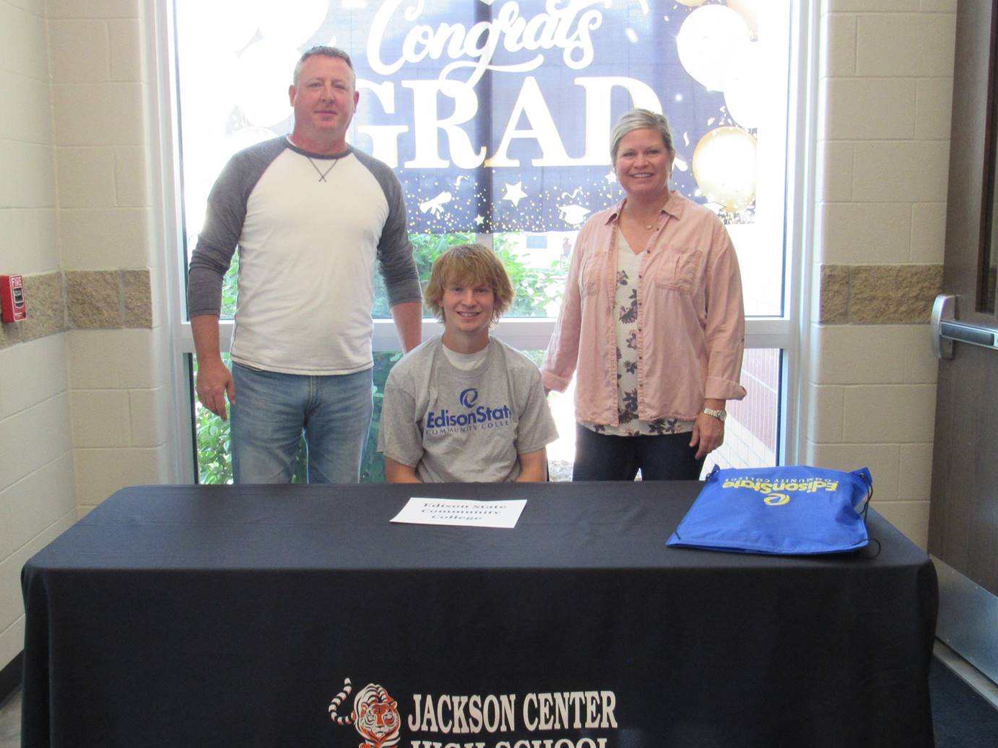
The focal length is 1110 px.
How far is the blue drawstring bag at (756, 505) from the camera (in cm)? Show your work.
Opposite edges: (668, 539), (868, 544)
Physical size ≈ 35.0 cm
Apparent size = √((868 - 668)² + (544 - 539)²) = 200 px
Distance = focal length · physical size / apparent size = 1110 · 35.0 / 200 = 194.2 cm
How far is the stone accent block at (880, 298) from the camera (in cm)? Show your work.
Opposite edges: (819, 291), (941, 291)
Physical size ≈ 36.3 cm
Apparent size = 941 - 819 = 122 px
Distance = focal length · physical size / apparent size = 1110 · 36.3 / 122 = 330.3 cm
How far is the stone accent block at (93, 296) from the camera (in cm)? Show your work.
Opposite edges: (93, 270), (93, 330)
Physical size ≈ 17.7 cm
Apparent size = 330 - 270 = 60 px
Distance = focal length · physical size / apparent size = 1110 · 17.7 / 60 = 327.4 cm
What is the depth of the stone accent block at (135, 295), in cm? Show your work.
Opposite edges: (134, 269), (138, 328)
Physical size ≈ 17.8 cm
Apparent size = √((138 - 134)² + (328 - 269)²) = 59 px
Distance = focal length · physical size / apparent size = 1110 · 17.8 / 59 = 334.9 cm
